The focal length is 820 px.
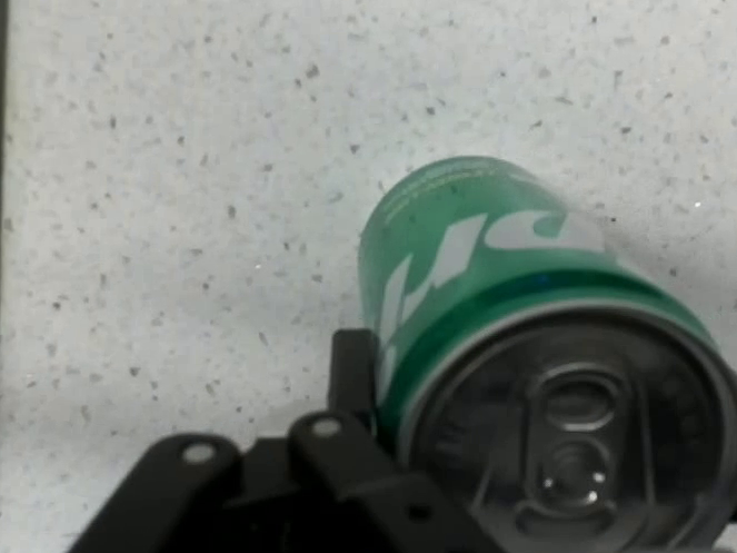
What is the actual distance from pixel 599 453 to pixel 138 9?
0.141 m

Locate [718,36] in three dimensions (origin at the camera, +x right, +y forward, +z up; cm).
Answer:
(8.5, 20.0, 5.8)

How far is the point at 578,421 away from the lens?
0.124m

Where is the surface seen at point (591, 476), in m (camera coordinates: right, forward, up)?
(0.034, 0.126, -0.031)

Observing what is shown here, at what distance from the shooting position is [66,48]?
0.190 meters

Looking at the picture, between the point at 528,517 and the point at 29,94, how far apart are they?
148mm

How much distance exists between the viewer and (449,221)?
156 mm

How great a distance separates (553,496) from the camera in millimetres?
126

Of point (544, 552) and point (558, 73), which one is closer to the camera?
point (544, 552)

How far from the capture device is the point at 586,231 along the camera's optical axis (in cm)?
14.4

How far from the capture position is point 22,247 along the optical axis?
0.204 m

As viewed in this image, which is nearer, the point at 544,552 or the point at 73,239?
the point at 544,552

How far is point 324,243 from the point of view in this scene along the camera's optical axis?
210mm

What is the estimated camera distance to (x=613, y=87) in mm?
202

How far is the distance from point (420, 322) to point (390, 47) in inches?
3.62

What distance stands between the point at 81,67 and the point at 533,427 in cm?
13.6

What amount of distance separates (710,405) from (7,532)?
0.635 ft

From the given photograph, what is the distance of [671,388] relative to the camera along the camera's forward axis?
0.122 metres

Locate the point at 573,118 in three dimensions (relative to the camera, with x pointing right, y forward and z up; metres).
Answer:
(0.051, 0.203, 0.039)

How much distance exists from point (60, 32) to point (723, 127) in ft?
0.533
